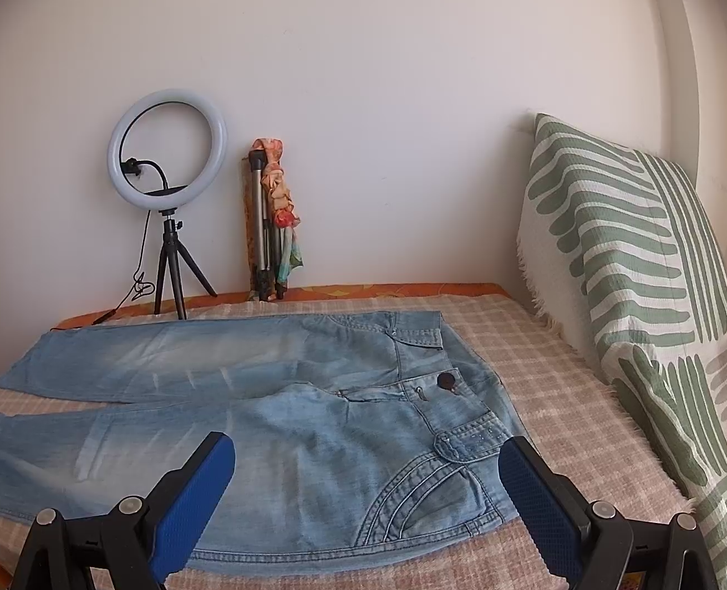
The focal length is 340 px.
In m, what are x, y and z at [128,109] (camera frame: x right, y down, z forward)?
(-0.509, -0.429, 0.540)

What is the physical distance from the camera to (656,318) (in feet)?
1.473

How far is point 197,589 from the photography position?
18.2 cm

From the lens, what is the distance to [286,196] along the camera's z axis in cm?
62.5

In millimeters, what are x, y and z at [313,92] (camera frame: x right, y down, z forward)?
(-98, -411, 598)

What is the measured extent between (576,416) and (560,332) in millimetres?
219

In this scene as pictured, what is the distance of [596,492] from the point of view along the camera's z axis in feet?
0.840

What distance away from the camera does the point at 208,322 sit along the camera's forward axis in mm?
593

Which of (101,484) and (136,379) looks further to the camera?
(136,379)

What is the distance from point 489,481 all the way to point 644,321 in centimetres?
41.3

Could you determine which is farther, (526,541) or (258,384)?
(258,384)

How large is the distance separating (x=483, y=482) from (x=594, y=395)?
0.254 metres

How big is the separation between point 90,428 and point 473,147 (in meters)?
0.856

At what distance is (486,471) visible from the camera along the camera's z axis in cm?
29.0

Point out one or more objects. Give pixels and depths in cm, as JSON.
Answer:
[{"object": "dark button", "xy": [448, 381], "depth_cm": 42.0}, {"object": "green-striped cushion", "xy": [633, 265], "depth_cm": 46.9}, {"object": "jeans", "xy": [305, 431], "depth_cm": 35.1}]

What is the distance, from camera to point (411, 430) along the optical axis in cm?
35.4

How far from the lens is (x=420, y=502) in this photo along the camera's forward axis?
26.7 centimetres

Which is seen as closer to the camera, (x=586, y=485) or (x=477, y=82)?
(x=586, y=485)
